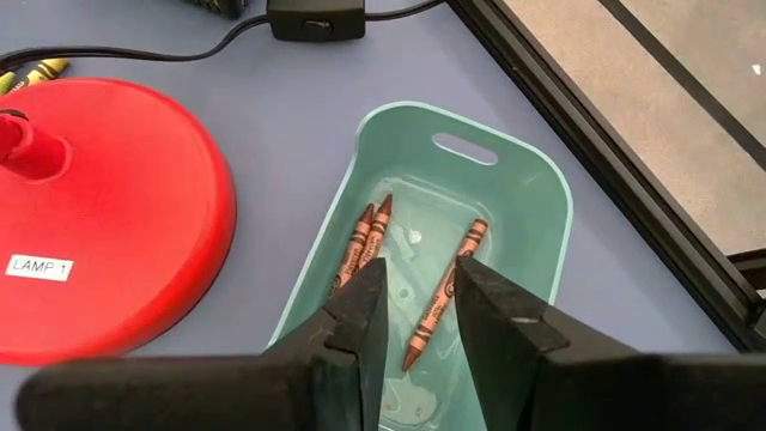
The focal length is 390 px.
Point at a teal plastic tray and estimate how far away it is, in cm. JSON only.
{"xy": [500, 184], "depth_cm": 20.6}
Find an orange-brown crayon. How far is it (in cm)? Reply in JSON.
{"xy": [424, 323], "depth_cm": 20.2}
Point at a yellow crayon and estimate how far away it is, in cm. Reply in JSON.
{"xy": [49, 67], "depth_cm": 22.6}
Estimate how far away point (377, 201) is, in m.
0.22
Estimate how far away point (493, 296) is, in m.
0.08
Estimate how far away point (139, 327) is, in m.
0.18
